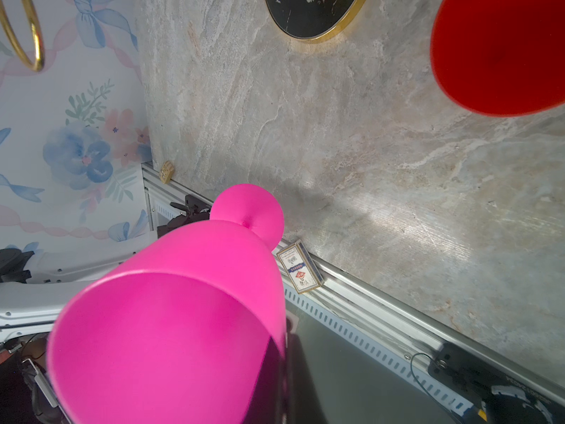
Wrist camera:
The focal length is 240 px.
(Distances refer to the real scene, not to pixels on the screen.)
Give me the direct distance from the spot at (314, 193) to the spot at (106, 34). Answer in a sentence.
Going straight from the spot at (314, 193) to the spot at (106, 34) covers 0.588 m.
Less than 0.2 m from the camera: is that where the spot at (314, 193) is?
Nope.
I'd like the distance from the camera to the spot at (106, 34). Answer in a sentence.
Looking through the camera, the spot at (106, 34) is about 0.542 m away.
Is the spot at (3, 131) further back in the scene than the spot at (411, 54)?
Yep.
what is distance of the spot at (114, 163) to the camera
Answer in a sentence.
By my estimate, the spot at (114, 163) is 0.647 m from the camera.
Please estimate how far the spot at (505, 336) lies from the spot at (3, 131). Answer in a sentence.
Going straight from the spot at (505, 336) to the spot at (3, 131) covers 0.902 m.
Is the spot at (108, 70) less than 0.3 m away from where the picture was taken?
Nope.
